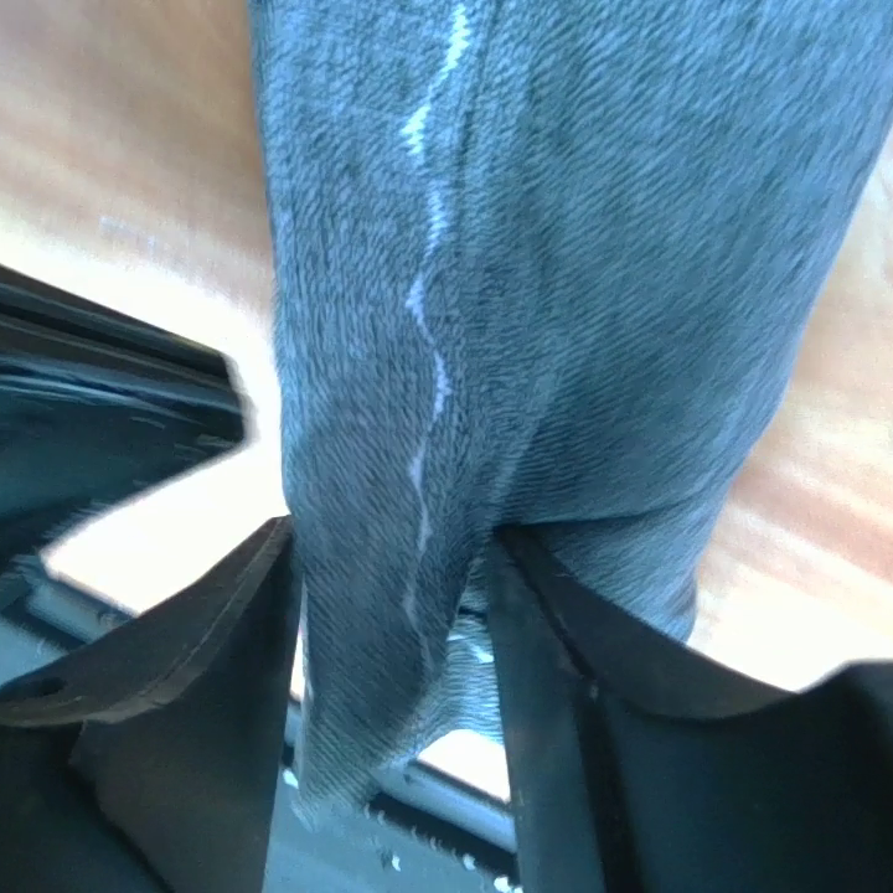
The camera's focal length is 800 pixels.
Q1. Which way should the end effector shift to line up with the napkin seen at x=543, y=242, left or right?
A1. Right.

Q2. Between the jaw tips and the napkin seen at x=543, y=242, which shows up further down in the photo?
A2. The jaw tips.

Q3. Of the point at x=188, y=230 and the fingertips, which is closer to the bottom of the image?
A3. The fingertips.

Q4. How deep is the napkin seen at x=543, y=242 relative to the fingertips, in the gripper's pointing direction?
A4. About 5 mm.

